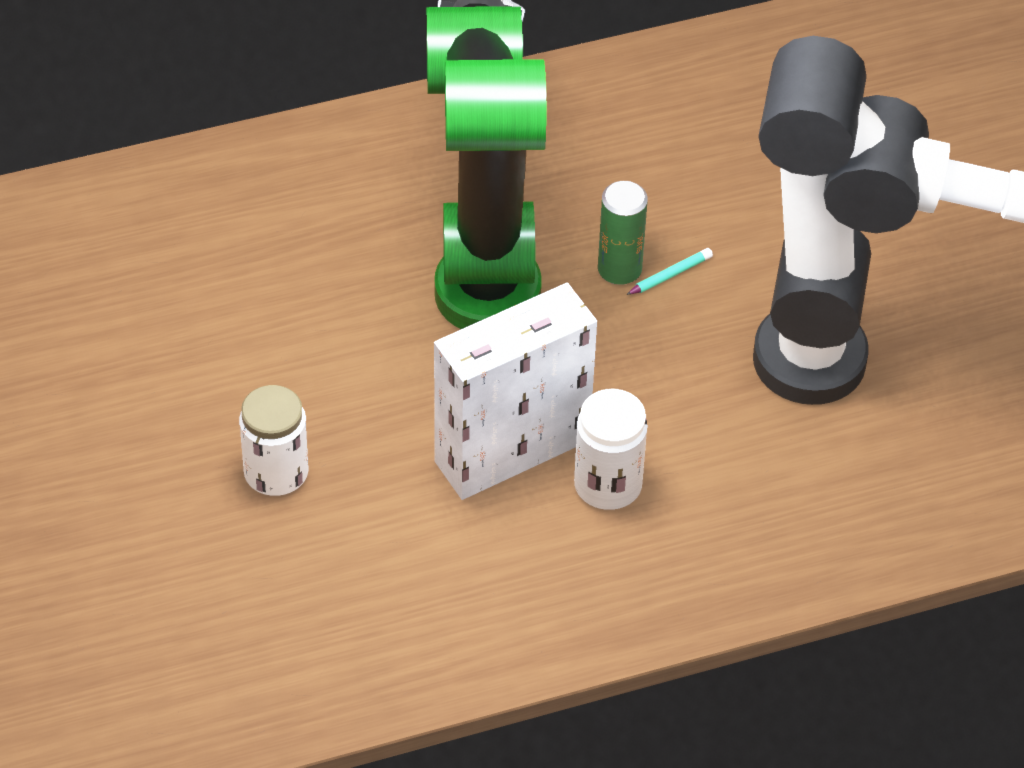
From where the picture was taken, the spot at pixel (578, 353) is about 3.38 m away.
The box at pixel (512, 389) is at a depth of 3.36 m.
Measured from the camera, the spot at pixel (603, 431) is 3.36 m away.
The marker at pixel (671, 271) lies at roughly 3.66 m from the camera.
